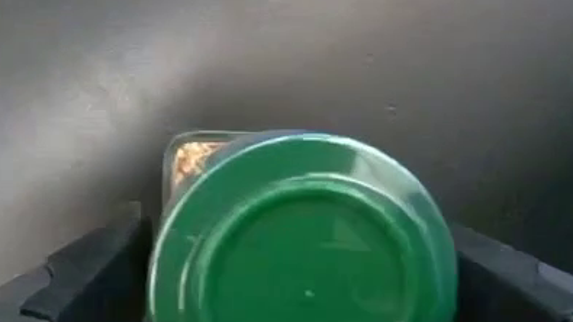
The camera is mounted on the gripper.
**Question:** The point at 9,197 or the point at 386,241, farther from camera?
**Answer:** Between the point at 9,197 and the point at 386,241, the object deeper in the scene is the point at 9,197.

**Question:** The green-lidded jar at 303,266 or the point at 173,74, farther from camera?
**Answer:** Between the green-lidded jar at 303,266 and the point at 173,74, the object deeper in the scene is the point at 173,74.

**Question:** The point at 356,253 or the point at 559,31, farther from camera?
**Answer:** Between the point at 356,253 and the point at 559,31, the object deeper in the scene is the point at 559,31.

